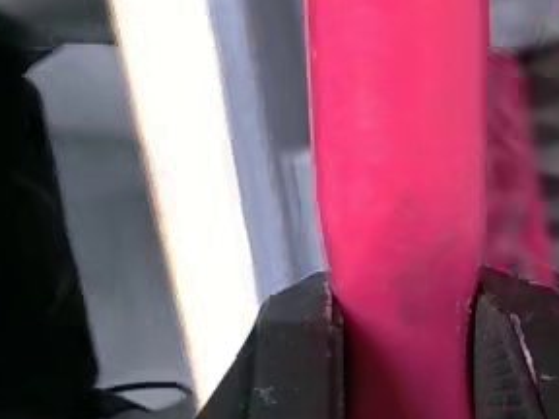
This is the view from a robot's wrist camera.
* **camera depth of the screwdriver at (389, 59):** 8.0 centimetres
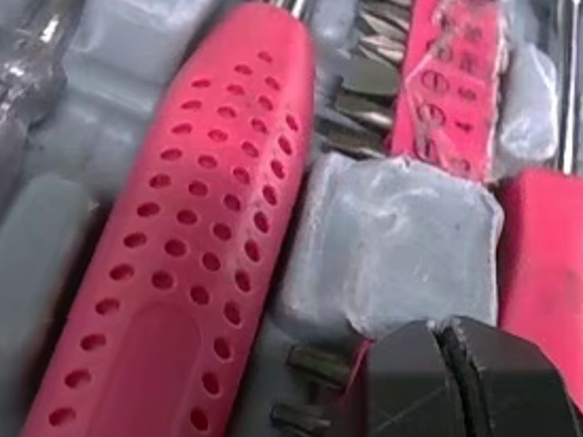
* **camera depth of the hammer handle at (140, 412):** 9.0 centimetres
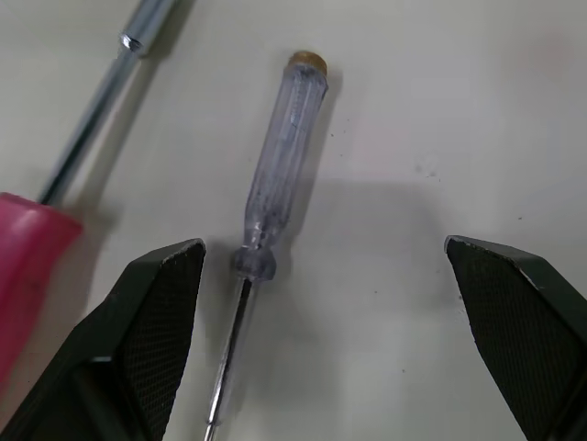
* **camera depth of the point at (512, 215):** 11.1 centimetres
